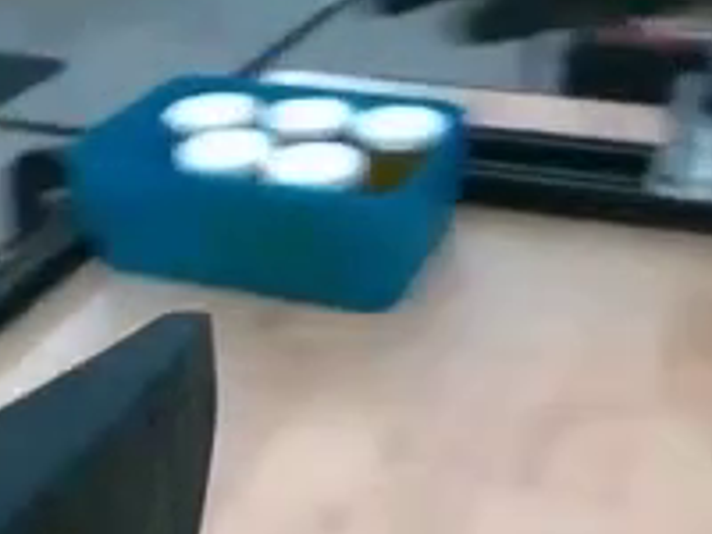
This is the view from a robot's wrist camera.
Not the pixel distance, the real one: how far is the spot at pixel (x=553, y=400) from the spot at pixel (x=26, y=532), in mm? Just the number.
437
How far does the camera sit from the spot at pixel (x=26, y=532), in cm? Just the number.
7.3
